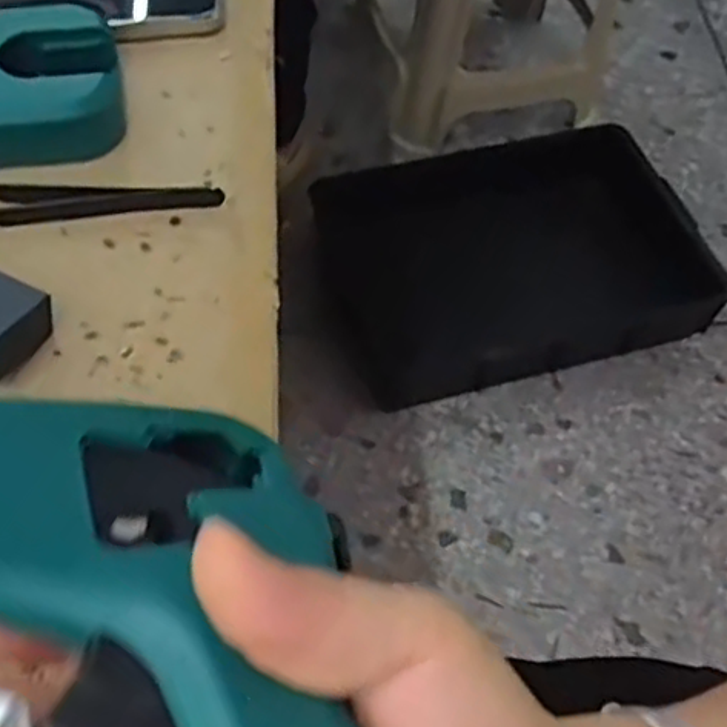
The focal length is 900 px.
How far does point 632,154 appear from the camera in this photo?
132.1 cm

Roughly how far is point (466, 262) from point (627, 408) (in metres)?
0.297

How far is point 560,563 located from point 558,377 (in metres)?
0.267

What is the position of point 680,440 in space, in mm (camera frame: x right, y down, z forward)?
(418, 101, 1215)

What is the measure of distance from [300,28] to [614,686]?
0.951 metres

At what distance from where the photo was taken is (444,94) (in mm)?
1421

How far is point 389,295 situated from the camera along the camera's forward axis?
130.4 cm

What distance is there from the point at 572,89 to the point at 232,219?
122.0 centimetres

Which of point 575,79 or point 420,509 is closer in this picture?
point 420,509

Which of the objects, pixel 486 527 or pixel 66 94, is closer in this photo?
pixel 66 94

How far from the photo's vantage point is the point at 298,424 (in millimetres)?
1176

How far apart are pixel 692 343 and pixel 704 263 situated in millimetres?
119

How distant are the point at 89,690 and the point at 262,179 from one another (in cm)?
22.2

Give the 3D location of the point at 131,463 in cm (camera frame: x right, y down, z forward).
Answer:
(-5.4, 2.3, 20.6)

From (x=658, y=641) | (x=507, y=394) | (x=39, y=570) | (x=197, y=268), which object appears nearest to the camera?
(x=39, y=570)

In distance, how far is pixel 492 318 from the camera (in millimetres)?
1273

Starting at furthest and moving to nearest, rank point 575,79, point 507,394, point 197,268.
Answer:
1. point 575,79
2. point 507,394
3. point 197,268

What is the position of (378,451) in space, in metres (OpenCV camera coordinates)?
(0.019, 0.111, 1.150)

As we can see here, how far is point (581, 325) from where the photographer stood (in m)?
1.247

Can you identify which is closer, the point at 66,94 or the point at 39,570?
the point at 39,570

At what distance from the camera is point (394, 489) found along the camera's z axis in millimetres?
1138

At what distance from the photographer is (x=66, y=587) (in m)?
0.183

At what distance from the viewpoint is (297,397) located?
3.999 ft
